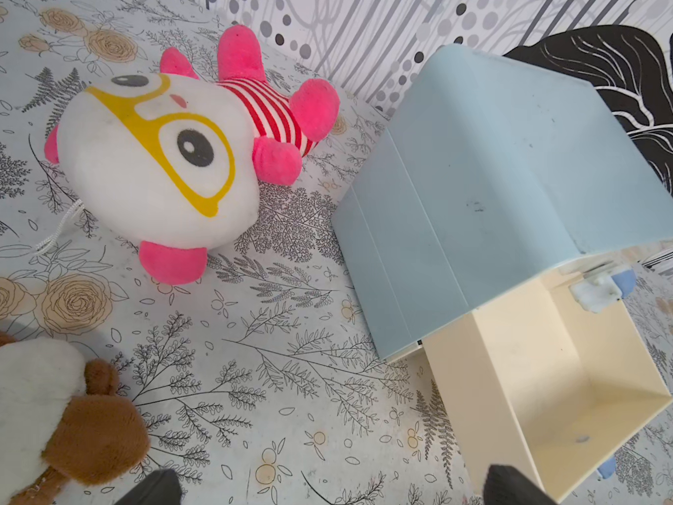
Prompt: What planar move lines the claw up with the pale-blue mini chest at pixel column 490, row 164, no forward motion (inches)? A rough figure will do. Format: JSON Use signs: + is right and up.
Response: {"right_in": 3, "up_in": 3}

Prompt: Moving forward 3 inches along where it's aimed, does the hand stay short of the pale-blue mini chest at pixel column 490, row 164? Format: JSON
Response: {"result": true}

